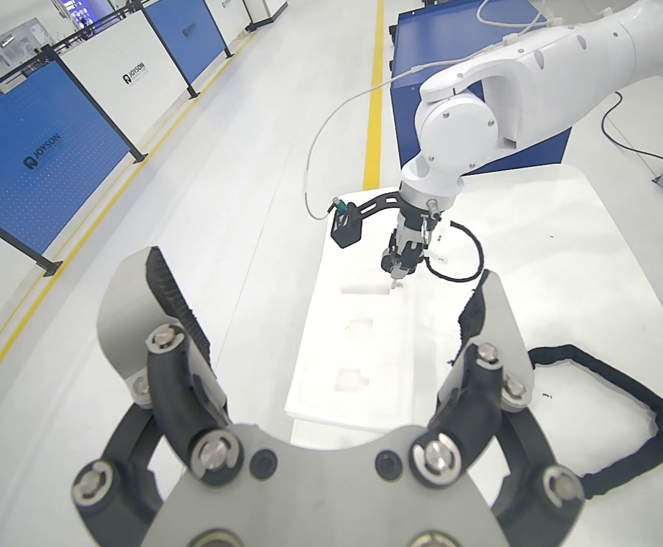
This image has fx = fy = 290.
Prompt: What's the z-distance of point (636, 340) from the camera?
A. 0.42 m
B. 0.26 m
C. 0.69 m
Response: A.

Prompt: Tell me whether point (283, 351) is closer to the camera than point (215, 148).
A. Yes
B. No
Response: A.

Prompt: Could you work out the distance between point (636, 340) and point (291, 332)?
A. 1.13 m
B. 2.36 m
Response: A.

